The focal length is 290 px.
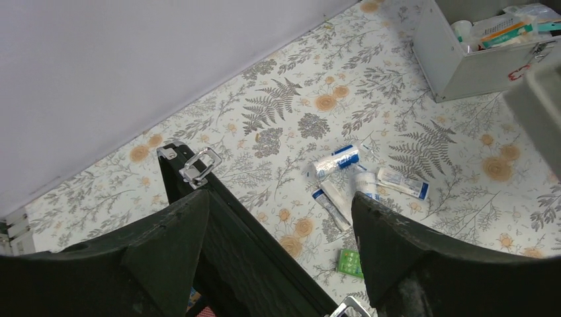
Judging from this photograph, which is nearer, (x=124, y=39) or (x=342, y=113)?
(x=124, y=39)

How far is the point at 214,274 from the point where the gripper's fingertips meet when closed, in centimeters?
31.9

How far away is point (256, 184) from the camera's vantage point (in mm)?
510

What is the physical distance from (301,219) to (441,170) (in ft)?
0.82

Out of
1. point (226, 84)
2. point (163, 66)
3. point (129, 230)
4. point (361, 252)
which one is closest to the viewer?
point (129, 230)

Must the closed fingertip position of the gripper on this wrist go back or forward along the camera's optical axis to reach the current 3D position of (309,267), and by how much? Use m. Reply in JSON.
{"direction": "forward", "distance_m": 0.289}

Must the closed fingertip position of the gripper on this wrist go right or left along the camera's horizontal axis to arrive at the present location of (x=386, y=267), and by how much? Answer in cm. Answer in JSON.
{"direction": "right", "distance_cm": 3.8}

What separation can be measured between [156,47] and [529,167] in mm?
656

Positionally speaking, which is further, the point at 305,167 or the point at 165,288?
the point at 305,167

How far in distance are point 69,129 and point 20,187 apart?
0.16 meters

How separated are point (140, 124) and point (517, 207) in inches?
27.24

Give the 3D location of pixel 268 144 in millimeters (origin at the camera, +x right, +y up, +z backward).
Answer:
(-26, 32, -542)

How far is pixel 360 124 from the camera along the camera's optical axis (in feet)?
1.75

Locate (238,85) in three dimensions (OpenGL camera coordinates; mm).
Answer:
(-94, 164, -613)

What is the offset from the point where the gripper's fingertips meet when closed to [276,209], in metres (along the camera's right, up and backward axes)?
(-0.006, -0.062, -0.336)

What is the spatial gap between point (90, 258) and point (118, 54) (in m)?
0.50

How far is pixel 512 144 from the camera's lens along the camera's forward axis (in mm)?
480

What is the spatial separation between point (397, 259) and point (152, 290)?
7.6 centimetres

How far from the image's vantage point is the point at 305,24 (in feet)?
2.13

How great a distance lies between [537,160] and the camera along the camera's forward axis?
0.46 metres

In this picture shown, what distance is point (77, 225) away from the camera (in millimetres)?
520

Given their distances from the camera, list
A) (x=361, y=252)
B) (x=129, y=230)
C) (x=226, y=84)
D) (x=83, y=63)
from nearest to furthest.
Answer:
(x=129, y=230), (x=361, y=252), (x=83, y=63), (x=226, y=84)

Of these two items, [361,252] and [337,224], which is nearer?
[361,252]

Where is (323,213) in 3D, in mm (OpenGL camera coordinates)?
(68, -86, -472)

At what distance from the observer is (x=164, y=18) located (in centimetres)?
45.9

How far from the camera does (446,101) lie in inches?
20.97

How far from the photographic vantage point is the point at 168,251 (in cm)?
9.7
